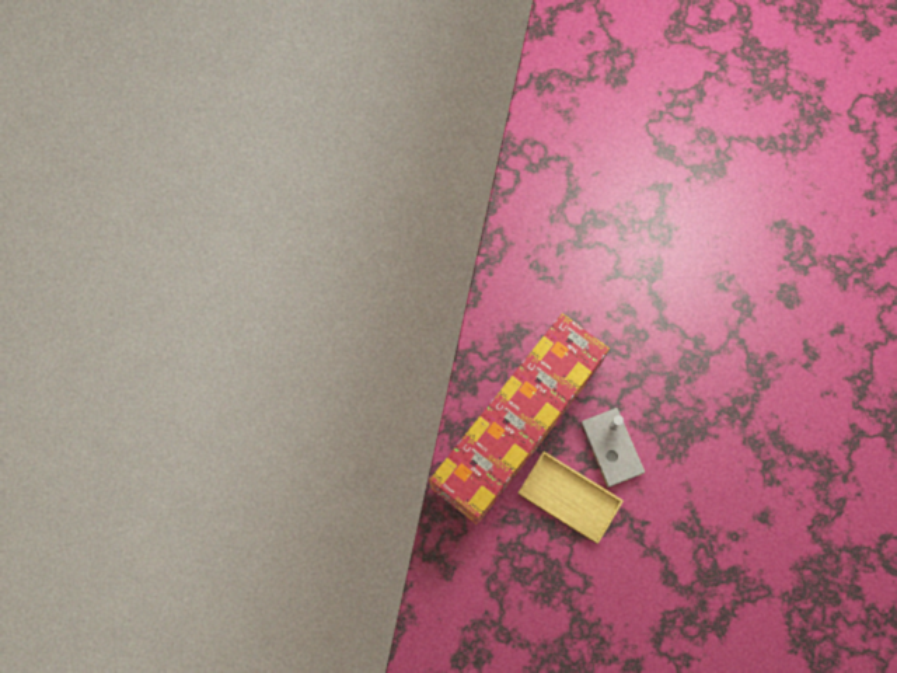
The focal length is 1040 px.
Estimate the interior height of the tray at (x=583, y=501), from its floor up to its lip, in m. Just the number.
0.008
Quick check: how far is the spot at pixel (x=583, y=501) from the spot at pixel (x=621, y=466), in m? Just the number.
0.052
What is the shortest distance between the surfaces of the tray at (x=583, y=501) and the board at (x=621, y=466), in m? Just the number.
0.005
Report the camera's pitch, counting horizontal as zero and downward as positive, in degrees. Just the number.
75
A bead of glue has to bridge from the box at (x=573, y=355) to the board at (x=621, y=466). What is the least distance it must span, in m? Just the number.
0.020
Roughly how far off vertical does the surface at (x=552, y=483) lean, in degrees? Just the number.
90
